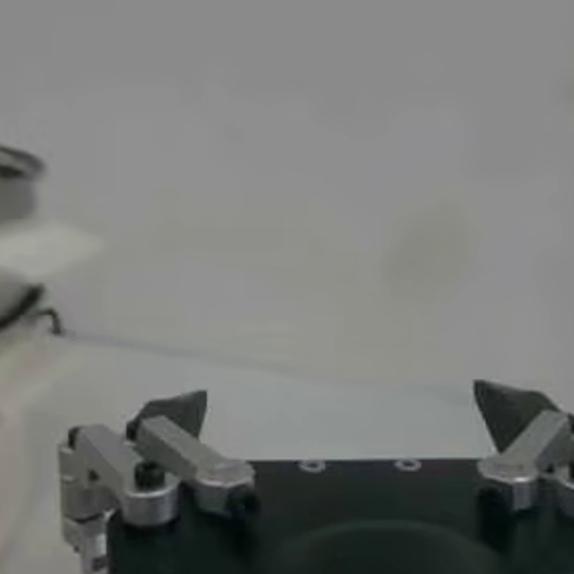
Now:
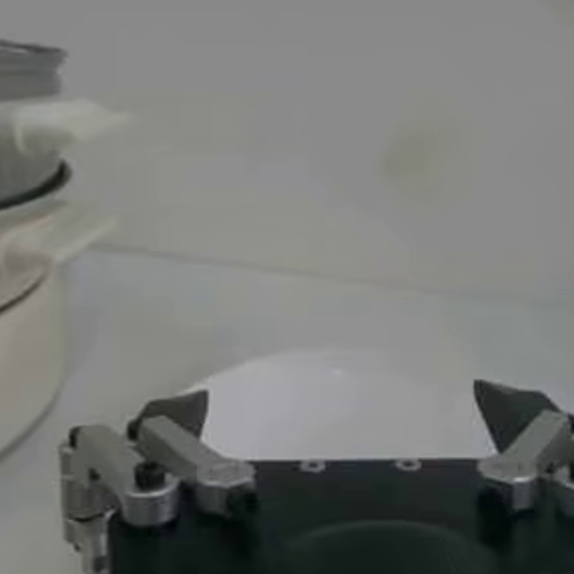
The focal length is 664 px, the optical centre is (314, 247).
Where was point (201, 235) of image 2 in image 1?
[202, 331]
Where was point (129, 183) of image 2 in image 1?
[131, 275]
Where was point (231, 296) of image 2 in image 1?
[228, 401]
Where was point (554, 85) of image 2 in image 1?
out of view
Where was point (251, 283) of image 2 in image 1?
[251, 387]
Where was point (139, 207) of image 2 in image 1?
[140, 300]
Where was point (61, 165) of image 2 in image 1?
[43, 284]
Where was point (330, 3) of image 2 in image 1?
[342, 101]
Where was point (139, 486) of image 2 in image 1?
on the gripper
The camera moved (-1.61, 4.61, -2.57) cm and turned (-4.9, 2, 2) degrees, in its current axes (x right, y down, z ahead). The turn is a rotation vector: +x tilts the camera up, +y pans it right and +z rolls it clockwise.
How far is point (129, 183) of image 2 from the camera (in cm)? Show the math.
In image 1: (131, 275)
Lens distortion: small
Without the rotation = (131, 275) rotated by (4.9, -2, -2) degrees = (106, 225)
Parallax in y = 225 − 183 = 42 px
Pixels from centre = 225 − 247 = -22 px
Depth = (focal length × move down − pixels from centre × move ahead) ÷ parallax = (664 × 4.61 − (-22) × (-2.57)) ÷ 42 = (3061.04 − 56.54) ÷ 42 = 3004.5 ÷ 42 = 71.5 cm
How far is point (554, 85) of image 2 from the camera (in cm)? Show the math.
In image 1: out of view, so can't triangulate
Depth ≈ 64.1 cm
